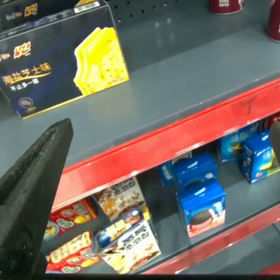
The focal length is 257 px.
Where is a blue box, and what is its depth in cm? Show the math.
Position in the image: (50, 66)
Endpoints: (39, 19), (69, 101)
Span in the image = √((69 - 39)² + (101 - 19)²) = 87 px
Physical span ≈ 10.6 cm
Depth = focal length × physical span / span in the image = 257 × 10.6 / 87 = 31.3 cm
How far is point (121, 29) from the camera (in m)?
0.493
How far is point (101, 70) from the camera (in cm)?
34.1
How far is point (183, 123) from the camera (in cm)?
30.0
